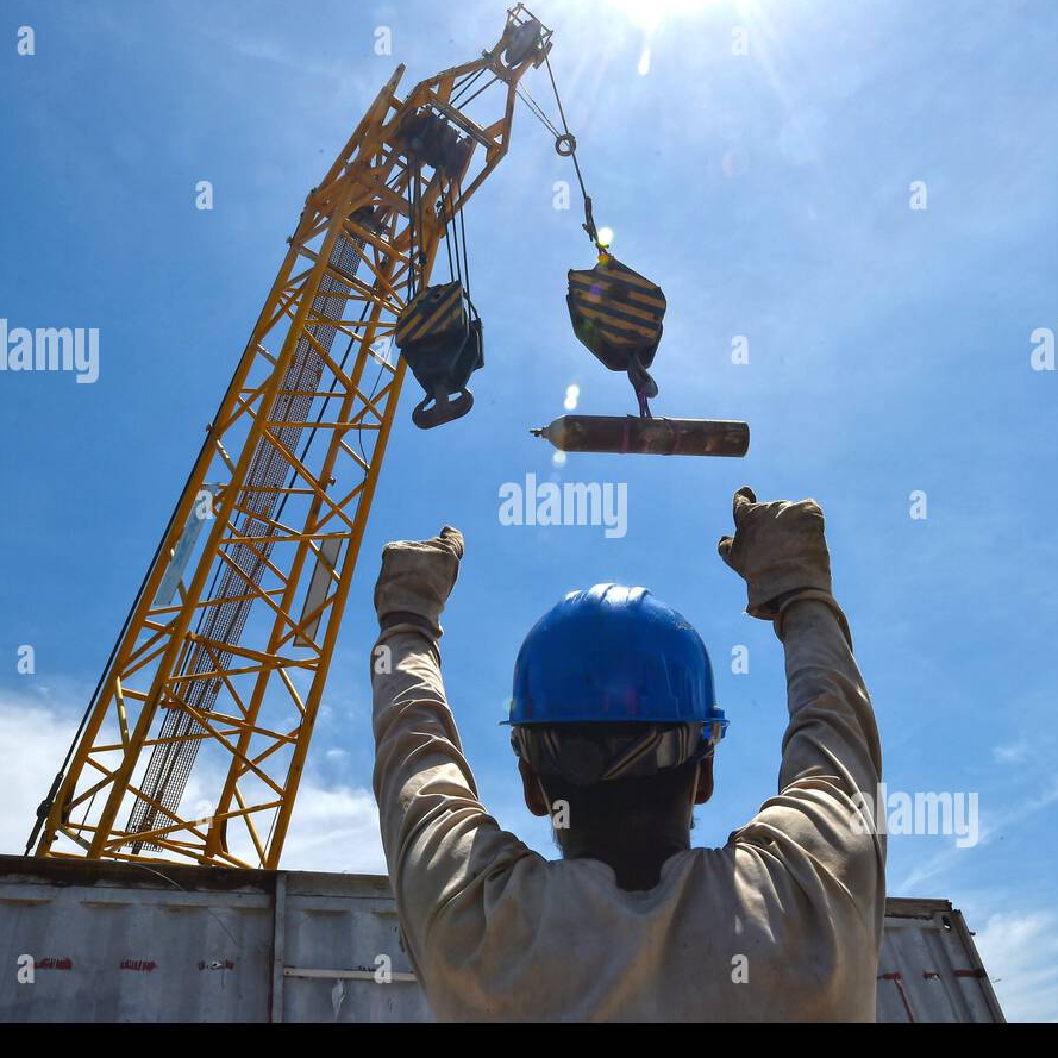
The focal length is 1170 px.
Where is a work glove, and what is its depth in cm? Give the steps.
Position in the image: (777, 551)
Endpoints: (749, 488), (777, 615)
Apparent size = sqrt((777 - 749)**2 + (615 - 488)**2) = 130 px
True size ~ 16.1 cm
Distance from the camera = focal length * true size / apparent size = 1170 * 16.1 / 130 = 144.9 cm
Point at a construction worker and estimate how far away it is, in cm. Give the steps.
Position in the image: (631, 803)
Endpoints: (376, 757), (882, 855)
Apparent size = sqrt((882 - 376)**2 + (855 - 757)**2) = 515 px
True size ~ 52.1 cm
Distance from the camera = focal length * true size / apparent size = 1170 * 52.1 / 515 = 118.4 cm
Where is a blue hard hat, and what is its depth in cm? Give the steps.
Position in the image: (614, 664)
Endpoints: (517, 656), (712, 674)
Apparent size = sqrt((712 - 517)**2 + (674 - 656)**2) = 196 px
True size ~ 21.7 cm
Distance from the camera = focal length * true size / apparent size = 1170 * 21.7 / 196 = 129.5 cm
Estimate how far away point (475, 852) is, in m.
1.14
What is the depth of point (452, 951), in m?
1.11
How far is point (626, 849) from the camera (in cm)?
118.9
